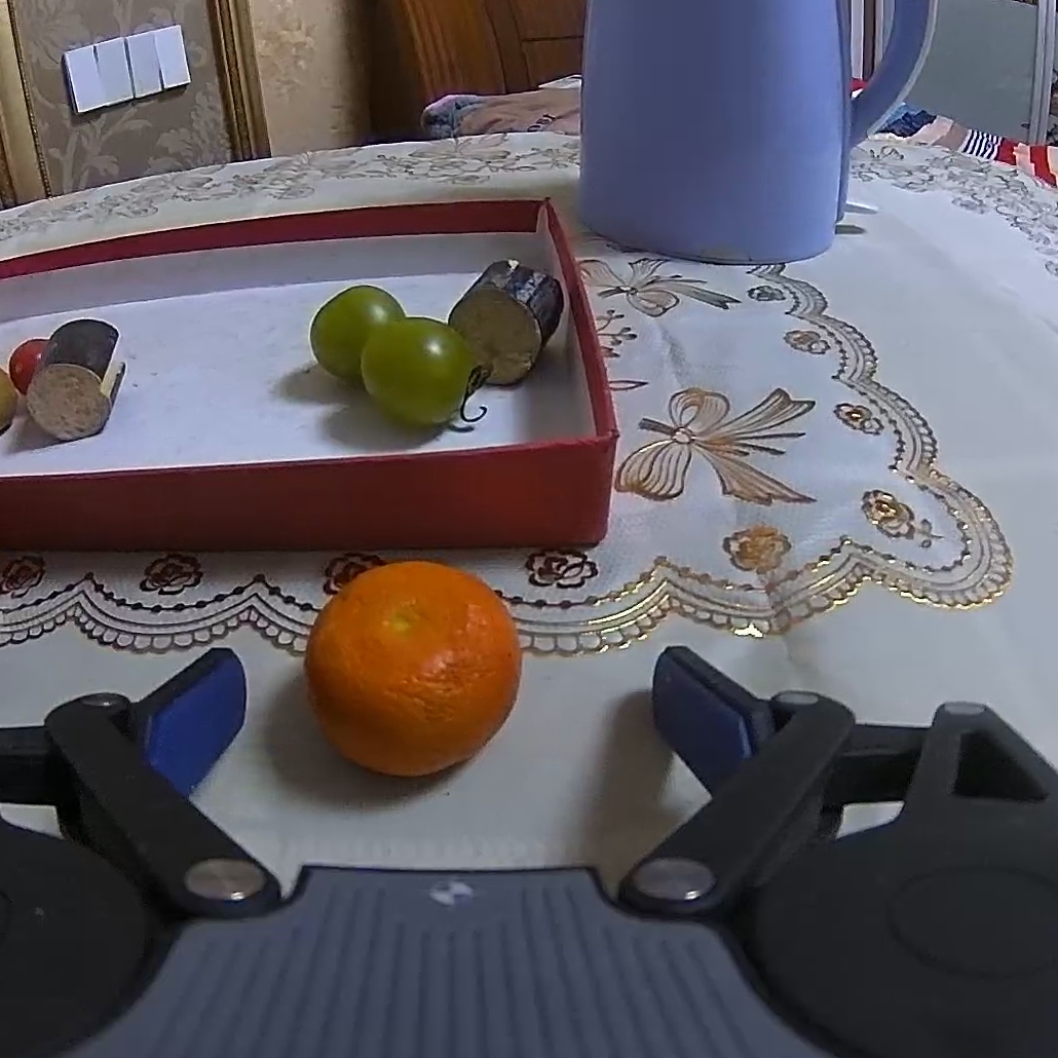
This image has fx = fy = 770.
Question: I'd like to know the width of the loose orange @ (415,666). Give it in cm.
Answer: Around 4 centimeters across.

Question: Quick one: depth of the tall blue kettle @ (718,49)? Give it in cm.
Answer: 31 centimeters.

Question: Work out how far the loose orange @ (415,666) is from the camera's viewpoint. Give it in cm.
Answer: The camera is 13 centimeters from the loose orange @ (415,666).

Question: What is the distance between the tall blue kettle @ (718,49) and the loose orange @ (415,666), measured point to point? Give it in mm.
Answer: Approximately 324 millimeters.

